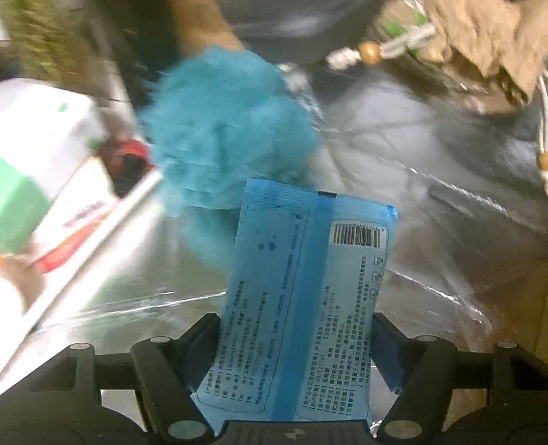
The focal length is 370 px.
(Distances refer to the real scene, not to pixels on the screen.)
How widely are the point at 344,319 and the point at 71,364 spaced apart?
97 millimetres

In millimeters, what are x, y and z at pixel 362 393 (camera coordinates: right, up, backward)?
(31, -61, -117)

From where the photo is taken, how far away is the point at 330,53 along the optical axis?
0.346m

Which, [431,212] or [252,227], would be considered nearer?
[252,227]

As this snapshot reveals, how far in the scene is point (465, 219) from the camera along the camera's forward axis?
0.248 m

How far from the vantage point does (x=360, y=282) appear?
0.141 meters

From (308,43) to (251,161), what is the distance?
0.570 feet

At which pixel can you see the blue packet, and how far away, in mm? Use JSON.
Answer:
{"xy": [307, 293], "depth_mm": 141}

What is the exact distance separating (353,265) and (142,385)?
0.324 ft

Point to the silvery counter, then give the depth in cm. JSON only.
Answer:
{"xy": [445, 215], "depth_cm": 25.2}

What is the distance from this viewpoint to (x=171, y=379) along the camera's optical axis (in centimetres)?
7.7

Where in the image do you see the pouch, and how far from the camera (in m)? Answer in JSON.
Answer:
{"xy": [484, 9], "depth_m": 0.144}

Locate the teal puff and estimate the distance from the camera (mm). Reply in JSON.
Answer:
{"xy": [229, 126], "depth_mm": 218}

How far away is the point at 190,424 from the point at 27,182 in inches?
9.41

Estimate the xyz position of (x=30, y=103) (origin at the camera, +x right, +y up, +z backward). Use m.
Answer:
(-0.211, 0.104, -0.251)

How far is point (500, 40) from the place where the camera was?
143mm

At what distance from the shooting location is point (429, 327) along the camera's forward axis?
0.672 feet

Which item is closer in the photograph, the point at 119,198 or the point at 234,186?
the point at 234,186

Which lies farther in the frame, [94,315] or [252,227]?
[94,315]

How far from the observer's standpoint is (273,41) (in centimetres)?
32.6

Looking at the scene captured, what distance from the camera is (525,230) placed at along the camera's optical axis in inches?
9.27
